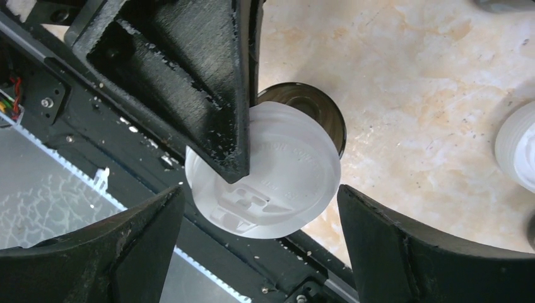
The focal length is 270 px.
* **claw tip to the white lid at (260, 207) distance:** 1.2 cm
